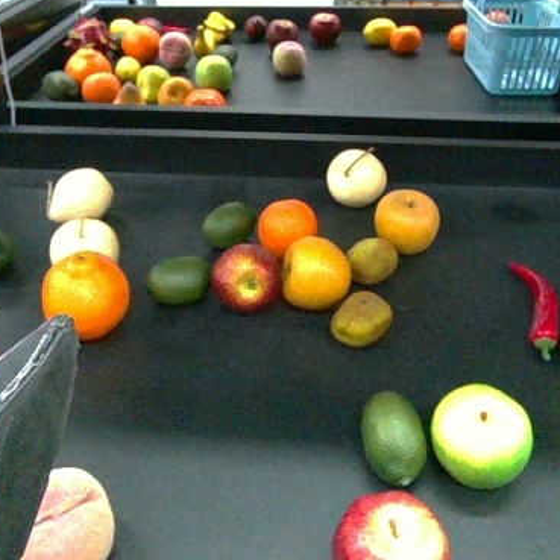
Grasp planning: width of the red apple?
3.1 inches
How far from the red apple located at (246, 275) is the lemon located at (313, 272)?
3.0 inches
